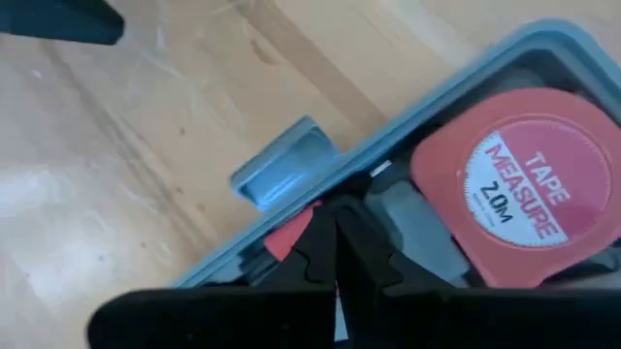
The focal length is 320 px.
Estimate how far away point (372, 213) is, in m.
0.12
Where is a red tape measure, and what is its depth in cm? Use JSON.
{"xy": [529, 189], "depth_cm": 9.8}
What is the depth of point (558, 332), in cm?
3.8
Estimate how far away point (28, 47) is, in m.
0.20
